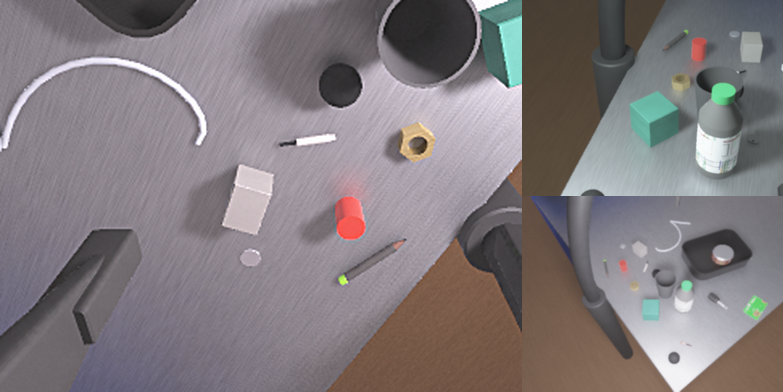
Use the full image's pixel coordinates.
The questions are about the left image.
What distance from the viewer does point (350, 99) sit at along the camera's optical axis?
0.431 meters

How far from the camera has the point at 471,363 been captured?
1.819m

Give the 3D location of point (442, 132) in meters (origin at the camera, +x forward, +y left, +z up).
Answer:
(0.478, -0.184, 0.064)

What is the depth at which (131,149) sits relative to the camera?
51.4 cm

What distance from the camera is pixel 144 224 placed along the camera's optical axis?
0.560 m

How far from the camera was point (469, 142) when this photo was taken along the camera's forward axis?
18.95 inches

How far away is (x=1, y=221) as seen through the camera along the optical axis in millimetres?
570

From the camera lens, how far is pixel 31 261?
1.953 feet

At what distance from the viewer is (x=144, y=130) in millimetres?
503

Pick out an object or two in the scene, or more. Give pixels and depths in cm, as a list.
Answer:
- plug (309,140): 48.6 cm
- nut (419,151): 48.0 cm
- cup (427,33): 41.9 cm
- ball (341,84): 42.3 cm
